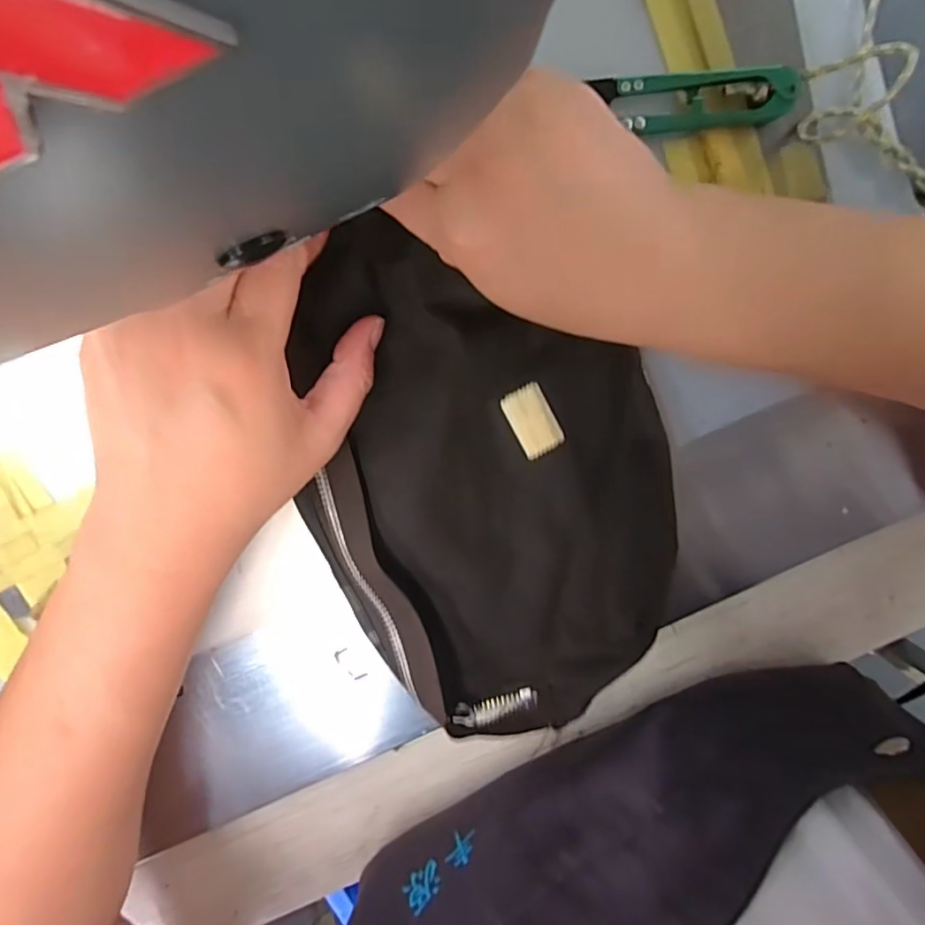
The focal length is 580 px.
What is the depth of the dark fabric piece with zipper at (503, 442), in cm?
25.2
